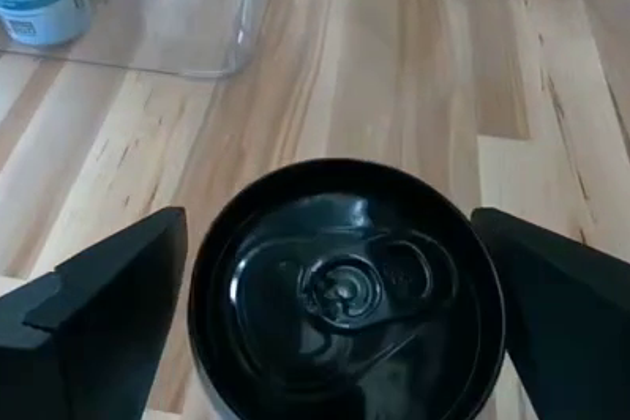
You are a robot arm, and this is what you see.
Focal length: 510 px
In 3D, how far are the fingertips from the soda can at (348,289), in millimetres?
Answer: 20 millimetres
